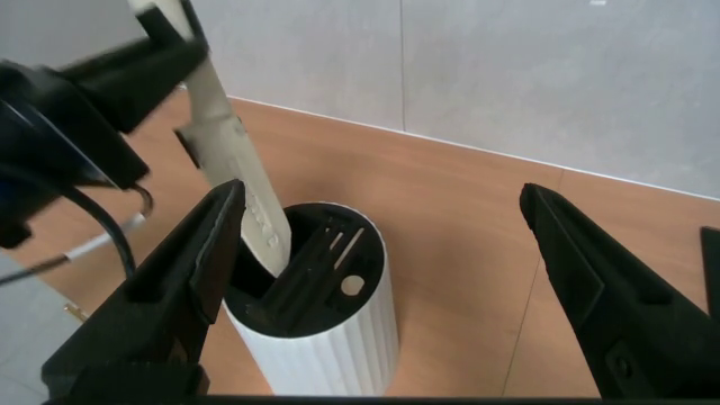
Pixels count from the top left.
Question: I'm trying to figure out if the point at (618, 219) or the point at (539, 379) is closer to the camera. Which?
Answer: Looking at the point at (618, 219) and the point at (539, 379), what sits nearer the lens is the point at (539, 379).

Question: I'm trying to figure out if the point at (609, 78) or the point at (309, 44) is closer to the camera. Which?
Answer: Looking at the point at (609, 78) and the point at (309, 44), what sits nearer the lens is the point at (609, 78).

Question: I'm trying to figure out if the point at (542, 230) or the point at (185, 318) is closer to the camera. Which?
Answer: Looking at the point at (542, 230) and the point at (185, 318), what sits nearer the lens is the point at (185, 318).

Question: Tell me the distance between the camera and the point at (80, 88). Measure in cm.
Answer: In camera coordinates, the point at (80, 88) has a depth of 18.5 cm.

